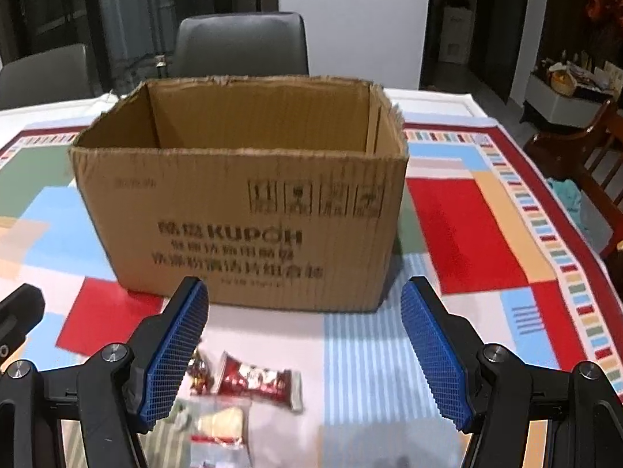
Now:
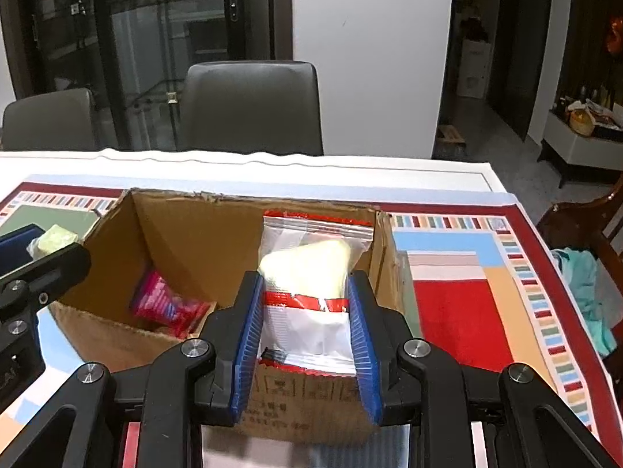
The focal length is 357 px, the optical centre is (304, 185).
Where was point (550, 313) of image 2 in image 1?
[537, 208]
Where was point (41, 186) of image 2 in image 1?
[41, 130]
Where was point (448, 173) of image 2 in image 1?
[432, 102]
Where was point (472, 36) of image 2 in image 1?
[453, 4]
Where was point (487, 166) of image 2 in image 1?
[468, 97]
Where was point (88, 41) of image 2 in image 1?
[76, 14]
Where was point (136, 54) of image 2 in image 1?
[124, 23]
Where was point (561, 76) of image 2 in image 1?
[541, 41]
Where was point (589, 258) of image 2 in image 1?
[572, 186]
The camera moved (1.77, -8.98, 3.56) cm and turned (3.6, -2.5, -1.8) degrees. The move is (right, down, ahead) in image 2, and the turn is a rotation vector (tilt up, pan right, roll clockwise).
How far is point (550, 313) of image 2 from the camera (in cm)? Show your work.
Match in image 1: (537, 208)
Lens distortion: too large to triangulate
Depth by eye ≈ 32.8 cm
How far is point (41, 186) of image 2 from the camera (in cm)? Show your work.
Match in image 1: (41, 130)
Lens distortion: too large to triangulate
Depth by eye ≈ 57.8 cm
